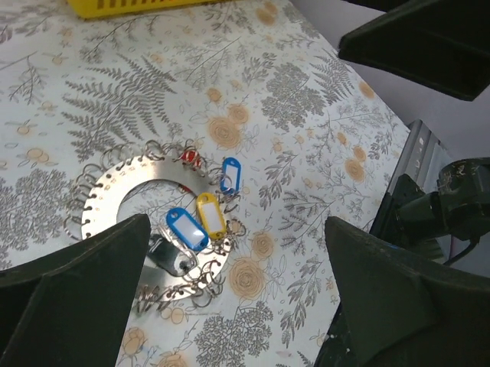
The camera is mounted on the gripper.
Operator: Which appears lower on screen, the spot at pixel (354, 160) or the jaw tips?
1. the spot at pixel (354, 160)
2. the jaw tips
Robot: 2
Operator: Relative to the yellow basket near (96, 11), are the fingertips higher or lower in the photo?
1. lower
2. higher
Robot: 1
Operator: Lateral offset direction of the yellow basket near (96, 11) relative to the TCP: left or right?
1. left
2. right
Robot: 1
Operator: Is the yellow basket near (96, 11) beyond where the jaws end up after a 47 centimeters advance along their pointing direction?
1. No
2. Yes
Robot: 1
